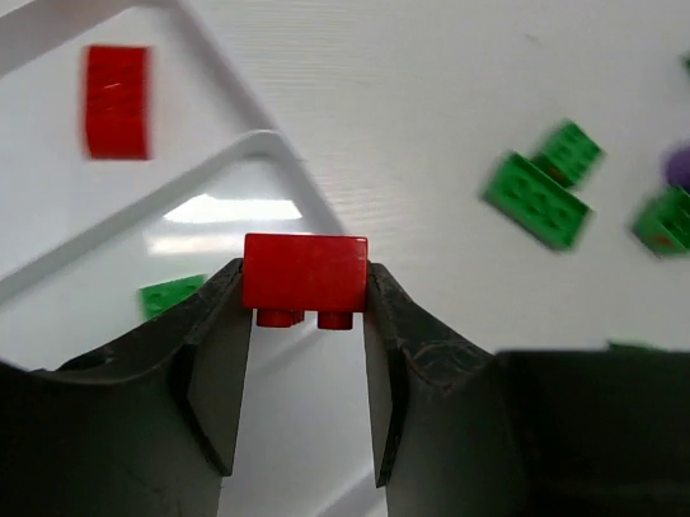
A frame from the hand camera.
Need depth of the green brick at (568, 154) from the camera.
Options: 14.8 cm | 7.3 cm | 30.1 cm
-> 30.1 cm
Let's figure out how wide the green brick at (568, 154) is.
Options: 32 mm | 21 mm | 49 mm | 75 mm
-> 32 mm
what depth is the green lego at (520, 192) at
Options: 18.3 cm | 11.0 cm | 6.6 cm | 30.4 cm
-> 30.4 cm
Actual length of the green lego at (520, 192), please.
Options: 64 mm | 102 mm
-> 64 mm
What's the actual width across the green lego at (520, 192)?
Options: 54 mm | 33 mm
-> 33 mm
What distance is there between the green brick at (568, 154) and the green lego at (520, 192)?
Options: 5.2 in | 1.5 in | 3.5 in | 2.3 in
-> 1.5 in
